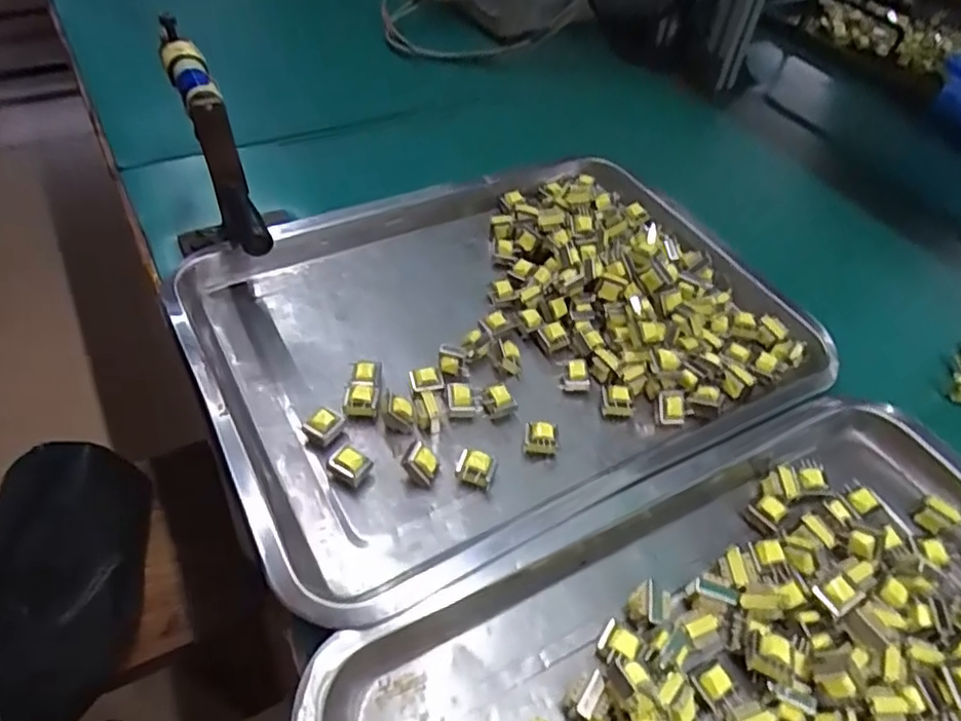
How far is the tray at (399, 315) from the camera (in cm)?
42.6
